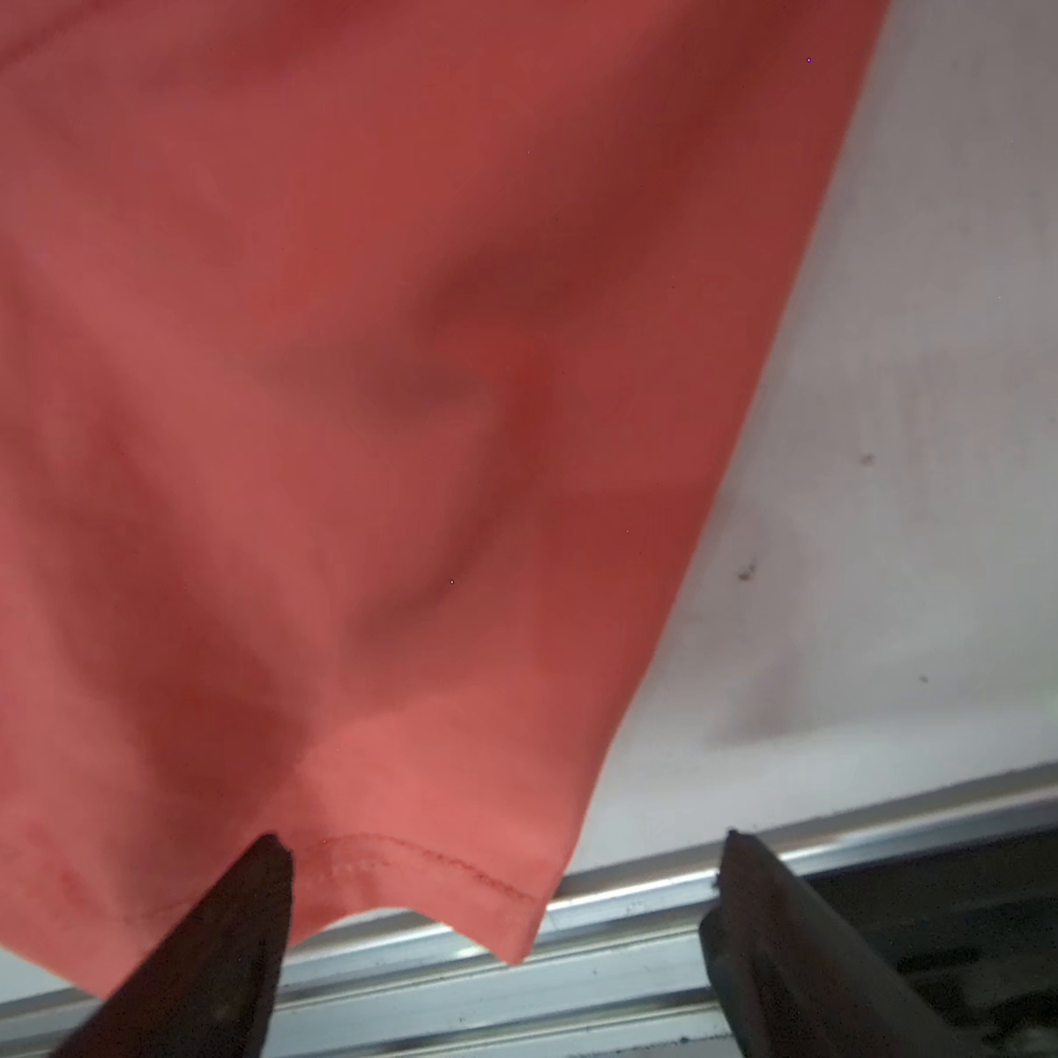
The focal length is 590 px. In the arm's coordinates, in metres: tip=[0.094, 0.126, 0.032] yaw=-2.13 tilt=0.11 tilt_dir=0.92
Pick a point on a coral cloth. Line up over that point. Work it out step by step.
Coral cloth: at (231, 336)
Spot straight below the gripper: (510, 759)
Offset right in the picture ≈ -0.038 m
Offset up in the picture ≈ 0.073 m
Picture right, in the arm's axes = (cos(yaw), sin(yaw)) = (cos(-2.13), sin(-2.13)) = (-0.531, -0.848)
Picture up, in the arm's axes = (-sin(yaw), cos(yaw)) = (0.848, -0.531)
Move = offset right × picture right + offset up × picture up = -0.038 × (-0.531, -0.848) + 0.073 × (0.848, -0.531) = (0.082, -0.007) m
Goal = tip + move = (0.094, 0.126) + (0.082, -0.007) = (0.176, 0.119) m
Length of the move = √(0.082² + (-0.007)²) = 0.082 m
Lined up to begin with (within 0.02 m)? 0.082 ≥ 0.02, so no
